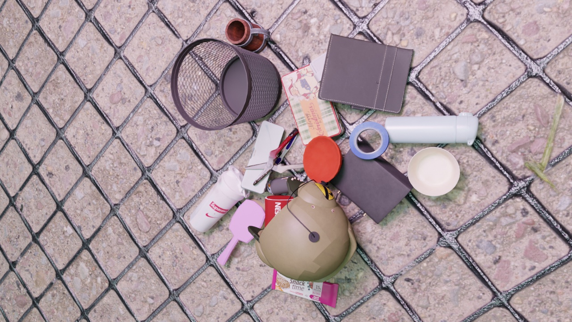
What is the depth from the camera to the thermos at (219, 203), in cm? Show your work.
Edges: (190, 224), (243, 175)
Real size across the view ~ 21.4 cm
Size in pixels = sqrt((243 - 190)**2 + (224 - 175)**2) = 72 px
Focal length ~ 410 px
Depth = focal length * real size / size in pixels = 410 * 21.4 / 72 = 121.9 cm
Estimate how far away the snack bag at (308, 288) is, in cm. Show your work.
Edges: (272, 281), (337, 296)
Real size across the view ~ 19.1 cm
Size in pixels = sqrt((337 - 272)**2 + (296 - 281)**2) = 67 px
Depth = focal length * real size / size in pixels = 410 * 19.1 / 67 = 116.9 cm
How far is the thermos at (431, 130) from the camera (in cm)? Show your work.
Edges: (384, 126), (477, 128)
Real size across the view ~ 22.4 cm
Size in pixels = sqrt((477 - 384)**2 + (128 - 126)**2) = 93 px
Depth = focal length * real size / size in pixels = 410 * 22.4 / 93 = 98.8 cm
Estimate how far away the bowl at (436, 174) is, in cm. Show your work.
Edges: (407, 171), (460, 171)
Real size across the view ~ 12.7 cm
Size in pixels = 460 - 407 = 53 px
Depth = focal length * real size / size in pixels = 410 * 12.7 / 53 = 98.2 cm
